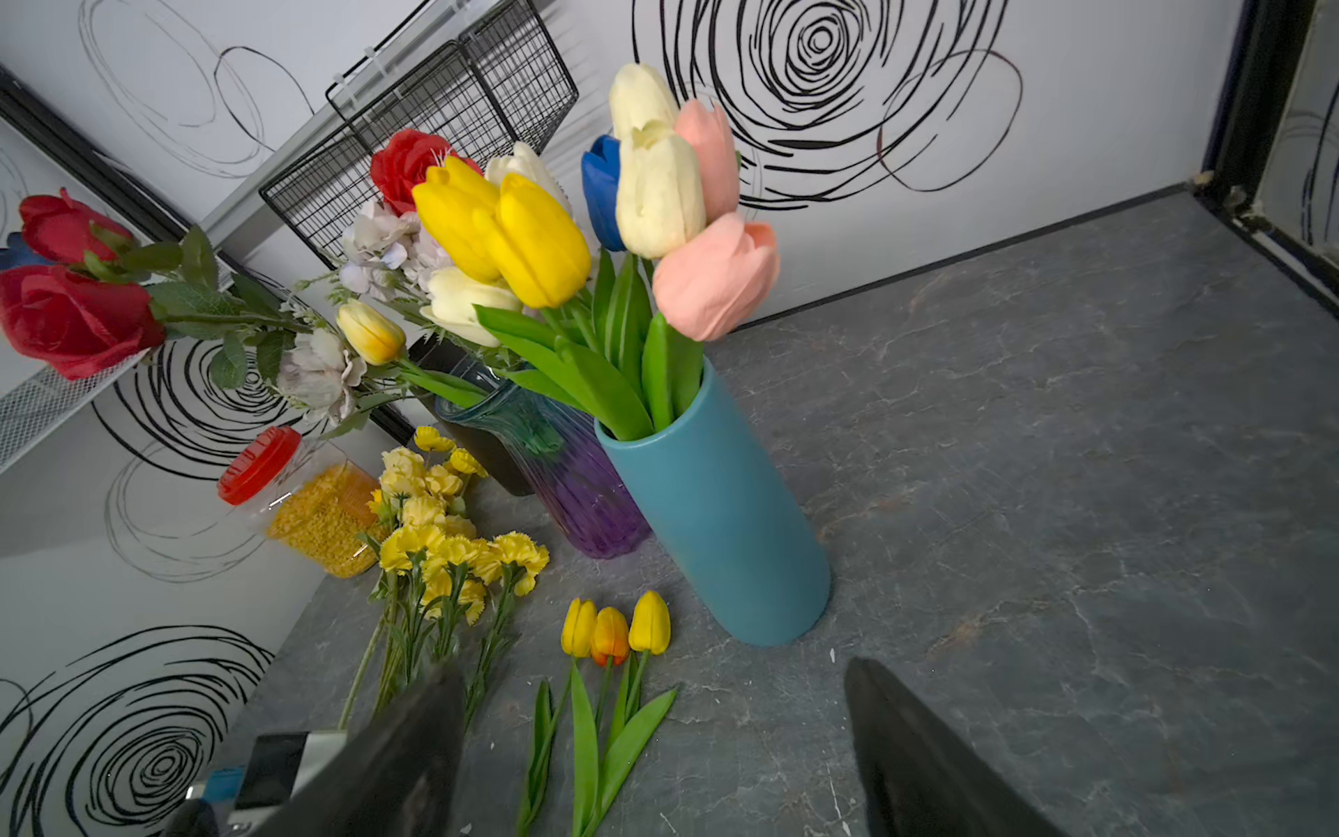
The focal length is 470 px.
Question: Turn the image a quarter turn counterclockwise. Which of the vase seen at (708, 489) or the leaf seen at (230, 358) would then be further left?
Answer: the leaf

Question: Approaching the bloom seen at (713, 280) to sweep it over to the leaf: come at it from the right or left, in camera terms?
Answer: right

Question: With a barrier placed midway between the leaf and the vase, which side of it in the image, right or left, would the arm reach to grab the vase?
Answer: right

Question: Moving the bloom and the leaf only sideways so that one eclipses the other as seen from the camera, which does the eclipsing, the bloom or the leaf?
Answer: the bloom

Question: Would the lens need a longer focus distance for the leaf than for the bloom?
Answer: yes

